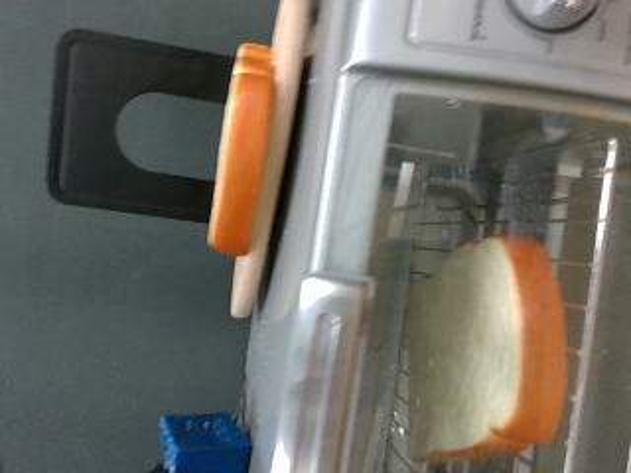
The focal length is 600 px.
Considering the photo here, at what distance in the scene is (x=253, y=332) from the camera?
392 millimetres

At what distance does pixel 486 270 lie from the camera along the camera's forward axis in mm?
285

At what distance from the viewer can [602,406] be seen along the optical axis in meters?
0.245

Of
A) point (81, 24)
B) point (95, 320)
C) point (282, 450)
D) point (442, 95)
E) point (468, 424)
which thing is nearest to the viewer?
point (282, 450)

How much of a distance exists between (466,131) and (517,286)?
2.80 inches

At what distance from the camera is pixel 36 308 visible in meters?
0.552

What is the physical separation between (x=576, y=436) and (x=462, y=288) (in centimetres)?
8.3

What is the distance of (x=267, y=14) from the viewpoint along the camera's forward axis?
0.495 meters

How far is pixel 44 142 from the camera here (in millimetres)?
506

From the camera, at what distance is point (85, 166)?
0.418 m

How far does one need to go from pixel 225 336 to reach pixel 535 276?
0.390 m

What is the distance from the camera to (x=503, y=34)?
236 mm

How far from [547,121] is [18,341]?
19.92 inches

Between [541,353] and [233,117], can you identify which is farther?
[233,117]

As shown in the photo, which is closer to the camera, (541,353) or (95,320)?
(541,353)

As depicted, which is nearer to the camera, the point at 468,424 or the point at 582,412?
the point at 582,412

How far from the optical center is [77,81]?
0.401 meters

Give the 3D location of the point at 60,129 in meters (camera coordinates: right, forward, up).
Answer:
(-0.179, 0.408, 0.072)

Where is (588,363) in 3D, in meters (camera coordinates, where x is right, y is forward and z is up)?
(0.105, 0.243, -0.051)

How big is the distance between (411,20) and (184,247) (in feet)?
1.209

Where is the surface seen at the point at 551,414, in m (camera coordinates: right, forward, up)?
(0.091, 0.245, -0.073)

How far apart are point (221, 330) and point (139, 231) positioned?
12.6 cm

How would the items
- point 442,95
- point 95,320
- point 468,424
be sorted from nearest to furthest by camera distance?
point 442,95
point 468,424
point 95,320
